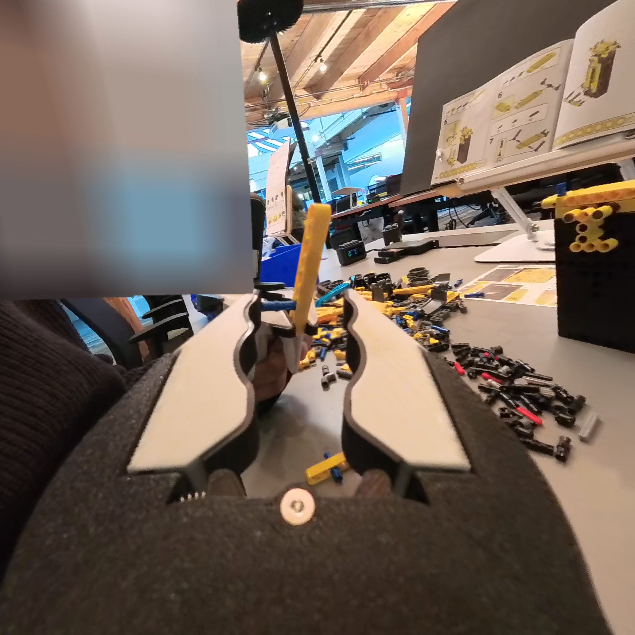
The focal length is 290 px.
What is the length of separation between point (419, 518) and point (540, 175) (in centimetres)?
49.6

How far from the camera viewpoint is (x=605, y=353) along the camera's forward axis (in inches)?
9.33

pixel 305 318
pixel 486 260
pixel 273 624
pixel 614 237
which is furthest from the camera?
pixel 486 260

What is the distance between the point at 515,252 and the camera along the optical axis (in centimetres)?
50.6

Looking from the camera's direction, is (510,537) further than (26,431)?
No

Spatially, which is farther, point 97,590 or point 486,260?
point 486,260

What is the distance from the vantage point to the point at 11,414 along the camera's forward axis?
0.170 metres

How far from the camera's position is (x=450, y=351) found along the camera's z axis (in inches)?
11.81

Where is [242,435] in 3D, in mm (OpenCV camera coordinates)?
(-18, 28, 68)

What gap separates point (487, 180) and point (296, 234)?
7.625 feet

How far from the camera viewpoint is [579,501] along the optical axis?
14.8 cm

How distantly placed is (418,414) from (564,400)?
19.0 centimetres

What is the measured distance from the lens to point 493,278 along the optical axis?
443 mm

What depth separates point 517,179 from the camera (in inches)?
16.59

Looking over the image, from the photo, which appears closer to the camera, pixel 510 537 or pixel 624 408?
pixel 510 537

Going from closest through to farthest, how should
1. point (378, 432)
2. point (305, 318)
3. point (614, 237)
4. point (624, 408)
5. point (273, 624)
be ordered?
point (273, 624) → point (378, 432) → point (305, 318) → point (624, 408) → point (614, 237)

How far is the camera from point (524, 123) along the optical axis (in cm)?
40.3

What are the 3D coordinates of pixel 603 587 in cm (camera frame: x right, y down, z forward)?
(11.1, 10.6, 11.8)

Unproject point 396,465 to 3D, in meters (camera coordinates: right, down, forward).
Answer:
(0.017, 0.033, 0.065)

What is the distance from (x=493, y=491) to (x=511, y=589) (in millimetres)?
18

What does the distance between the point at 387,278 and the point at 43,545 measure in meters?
0.547

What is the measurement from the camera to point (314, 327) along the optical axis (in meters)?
0.158

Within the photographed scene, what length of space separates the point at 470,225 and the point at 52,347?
4.553 m
